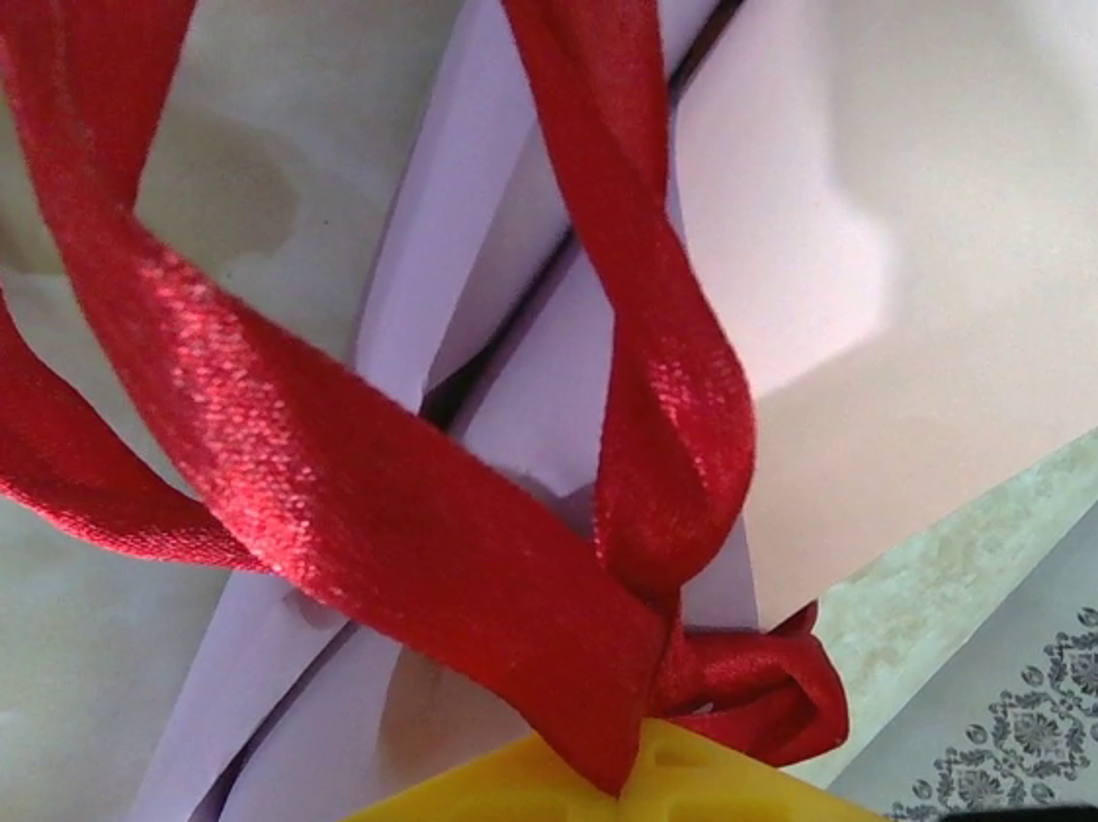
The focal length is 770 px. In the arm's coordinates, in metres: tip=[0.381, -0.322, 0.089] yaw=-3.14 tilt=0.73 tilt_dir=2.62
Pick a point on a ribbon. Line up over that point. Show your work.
Ribbon: at (391, 508)
Spot straight below the gripper: (369, 442)
Error right in the picture ≈ -0.015 m (as if seen from straight overhead; perspective puts the point's pixel right of the landing spot)
Error up in the picture ≈ 0.045 m (as if seen from straight overhead; perspective puts the point's pixel below the landing spot)
Picture right, in the arm's axes = (cos(yaw), sin(yaw)) = (cos(-3.14), sin(-3.14)) = (-1.000, -0.002)
Picture up, in the arm's axes = (-sin(yaw), cos(yaw)) = (0.002, -1.000)
Move = error right × picture right + error up × picture up = -0.015 × (-1.000, -0.002) + 0.045 × (0.002, -1.000) = (0.015, -0.045) m
New position = tip + move = (0.381, -0.322) + (0.015, -0.045) = (0.396, -0.367) m
Distance to move = √(0.015² + (-0.045)²) = 0.047 m
Already lined up (within 0.02 m)? 0.047 ≥ 0.02, so no
